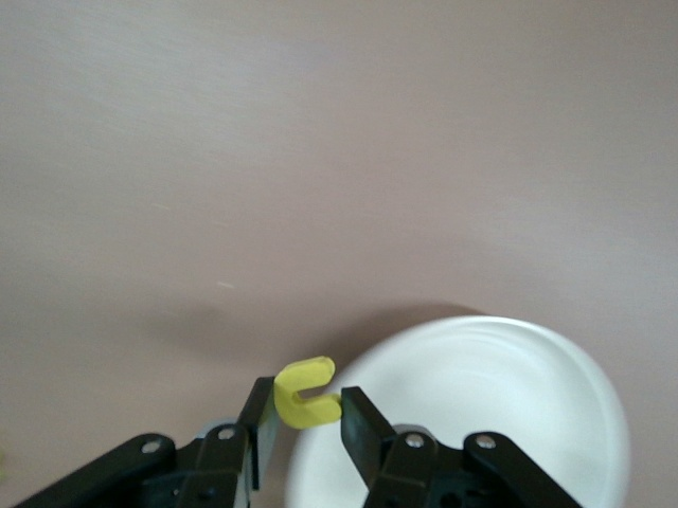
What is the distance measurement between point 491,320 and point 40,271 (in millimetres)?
242

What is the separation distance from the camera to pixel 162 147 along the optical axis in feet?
0.701

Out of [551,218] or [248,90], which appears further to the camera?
[551,218]

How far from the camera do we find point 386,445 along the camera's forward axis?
0.372ft

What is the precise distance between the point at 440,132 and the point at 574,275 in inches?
4.90

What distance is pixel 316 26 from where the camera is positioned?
0.219m

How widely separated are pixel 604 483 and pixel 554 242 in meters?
0.151

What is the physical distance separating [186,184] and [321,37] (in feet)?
0.352

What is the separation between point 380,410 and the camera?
24.0cm

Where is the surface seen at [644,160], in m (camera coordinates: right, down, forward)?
(0.190, -0.060, 0.255)

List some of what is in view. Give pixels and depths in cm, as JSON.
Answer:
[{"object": "beige plate", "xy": [477, 403], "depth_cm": 25.0}]

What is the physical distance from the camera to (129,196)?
214 mm

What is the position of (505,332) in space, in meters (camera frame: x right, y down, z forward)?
(0.095, 0.045, 0.237)

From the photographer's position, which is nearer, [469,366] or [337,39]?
[337,39]

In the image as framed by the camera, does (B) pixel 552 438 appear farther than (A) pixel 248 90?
Yes

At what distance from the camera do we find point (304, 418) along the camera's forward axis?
0.481 feet

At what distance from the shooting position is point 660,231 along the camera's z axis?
10.29 inches

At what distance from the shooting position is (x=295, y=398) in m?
0.147
